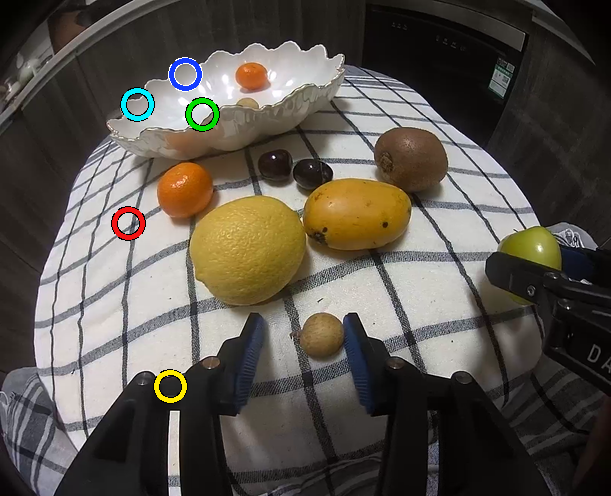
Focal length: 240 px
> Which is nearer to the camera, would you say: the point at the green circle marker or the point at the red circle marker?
the point at the red circle marker
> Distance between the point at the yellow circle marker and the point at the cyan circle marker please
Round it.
0.34 m
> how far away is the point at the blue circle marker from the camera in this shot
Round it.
0.25 m
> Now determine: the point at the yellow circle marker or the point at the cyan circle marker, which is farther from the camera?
the point at the cyan circle marker
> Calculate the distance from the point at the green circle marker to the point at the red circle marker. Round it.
0.18 m
